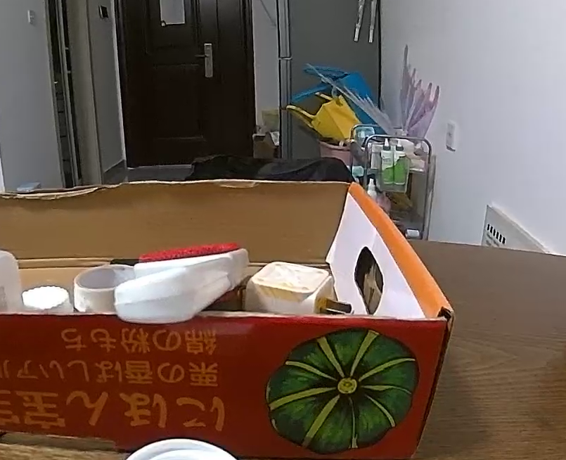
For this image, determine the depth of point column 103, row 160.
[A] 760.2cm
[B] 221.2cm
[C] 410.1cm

[C] 410.1cm

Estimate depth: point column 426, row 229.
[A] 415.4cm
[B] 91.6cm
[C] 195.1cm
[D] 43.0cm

[C] 195.1cm

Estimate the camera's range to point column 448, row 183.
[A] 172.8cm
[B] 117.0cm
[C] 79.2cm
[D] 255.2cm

[A] 172.8cm

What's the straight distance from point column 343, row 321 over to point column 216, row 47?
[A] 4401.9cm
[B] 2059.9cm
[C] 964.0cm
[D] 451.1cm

[D] 451.1cm

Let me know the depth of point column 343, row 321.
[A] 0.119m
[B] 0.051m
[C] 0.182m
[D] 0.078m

[C] 0.182m

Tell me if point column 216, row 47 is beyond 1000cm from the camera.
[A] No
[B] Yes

[A] No

